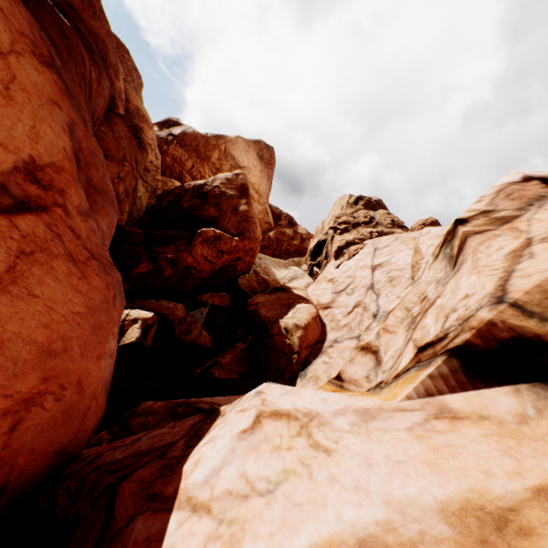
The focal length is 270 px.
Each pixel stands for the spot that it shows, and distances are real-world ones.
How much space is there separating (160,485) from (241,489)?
1.68 metres

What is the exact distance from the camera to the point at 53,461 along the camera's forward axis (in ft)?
20.4

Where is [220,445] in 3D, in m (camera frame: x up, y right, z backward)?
(-2.82, -0.88, -4.50)

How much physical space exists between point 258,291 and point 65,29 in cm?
2242

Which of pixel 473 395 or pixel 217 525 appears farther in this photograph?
pixel 473 395

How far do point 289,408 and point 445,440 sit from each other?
2367mm

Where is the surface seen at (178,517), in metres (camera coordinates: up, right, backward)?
(-3.11, -1.22, -3.50)

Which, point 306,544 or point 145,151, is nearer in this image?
point 306,544

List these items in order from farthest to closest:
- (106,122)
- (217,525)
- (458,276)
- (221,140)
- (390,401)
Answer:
(221,140)
(106,122)
(458,276)
(390,401)
(217,525)

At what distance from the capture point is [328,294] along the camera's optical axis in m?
23.8

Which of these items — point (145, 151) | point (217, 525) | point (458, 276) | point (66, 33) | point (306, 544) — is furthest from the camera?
point (145, 151)

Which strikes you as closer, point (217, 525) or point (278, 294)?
point (217, 525)

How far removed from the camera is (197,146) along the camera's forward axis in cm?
3653

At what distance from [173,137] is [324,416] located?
4045cm

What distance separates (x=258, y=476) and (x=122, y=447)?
3.97 meters

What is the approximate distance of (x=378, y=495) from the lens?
3119 mm

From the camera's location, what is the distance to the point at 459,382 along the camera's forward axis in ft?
13.8

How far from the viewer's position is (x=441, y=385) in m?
4.27

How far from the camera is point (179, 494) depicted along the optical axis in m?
3.88

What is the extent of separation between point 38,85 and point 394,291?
730 inches

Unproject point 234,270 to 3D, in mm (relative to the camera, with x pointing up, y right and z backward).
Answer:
(386, -3987, -27438)

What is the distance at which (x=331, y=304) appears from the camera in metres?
22.7

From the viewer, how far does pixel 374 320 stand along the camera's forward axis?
31.8 ft
